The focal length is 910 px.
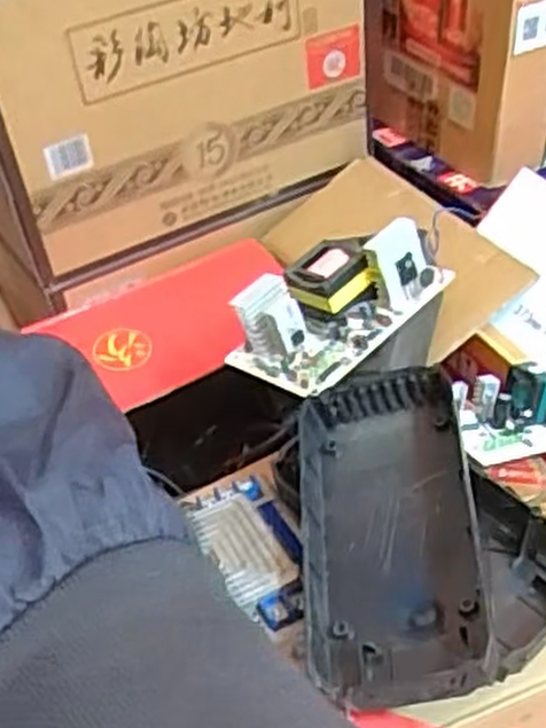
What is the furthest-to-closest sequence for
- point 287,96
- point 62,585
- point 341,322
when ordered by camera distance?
point 287,96 > point 341,322 > point 62,585

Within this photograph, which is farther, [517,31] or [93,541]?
[517,31]

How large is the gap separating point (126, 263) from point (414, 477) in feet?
1.438

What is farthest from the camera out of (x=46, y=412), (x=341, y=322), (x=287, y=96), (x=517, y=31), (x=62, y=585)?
(x=287, y=96)

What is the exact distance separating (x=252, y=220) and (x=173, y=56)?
186 millimetres

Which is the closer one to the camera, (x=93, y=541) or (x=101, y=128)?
(x=93, y=541)

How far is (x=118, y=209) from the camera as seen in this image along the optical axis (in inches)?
34.65

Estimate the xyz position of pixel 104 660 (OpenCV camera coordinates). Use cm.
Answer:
(-3.7, 6.5, 19.5)

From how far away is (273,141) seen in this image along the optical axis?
94.1 centimetres

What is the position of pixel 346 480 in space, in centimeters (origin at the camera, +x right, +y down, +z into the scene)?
(5.0, 7.9, 60.2)

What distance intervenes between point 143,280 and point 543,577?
51.6cm

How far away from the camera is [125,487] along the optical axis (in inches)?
8.77

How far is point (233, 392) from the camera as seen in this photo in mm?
867

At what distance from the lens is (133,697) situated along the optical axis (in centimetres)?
19.1

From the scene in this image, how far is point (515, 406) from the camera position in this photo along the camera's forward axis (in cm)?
68.9

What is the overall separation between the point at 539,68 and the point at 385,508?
0.497m

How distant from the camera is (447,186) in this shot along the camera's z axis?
3.108 ft

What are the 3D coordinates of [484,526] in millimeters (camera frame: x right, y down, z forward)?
(145, 112, 607)

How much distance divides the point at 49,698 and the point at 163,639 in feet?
0.091

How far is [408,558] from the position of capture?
545 millimetres

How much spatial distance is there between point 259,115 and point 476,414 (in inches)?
15.35

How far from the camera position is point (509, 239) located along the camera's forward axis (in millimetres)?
838

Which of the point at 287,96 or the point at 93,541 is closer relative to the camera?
the point at 93,541
